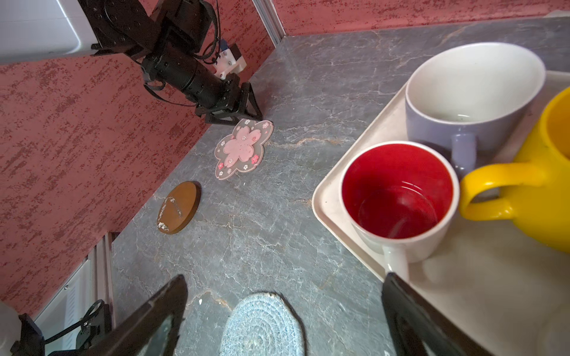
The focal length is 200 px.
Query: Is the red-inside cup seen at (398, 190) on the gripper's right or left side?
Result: The red-inside cup seen at (398, 190)? right.
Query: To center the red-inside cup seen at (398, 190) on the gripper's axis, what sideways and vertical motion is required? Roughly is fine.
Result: You'd move 131 mm to the right and 28 mm down.
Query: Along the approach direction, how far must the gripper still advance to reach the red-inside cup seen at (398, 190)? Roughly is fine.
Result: Estimated 125 mm.
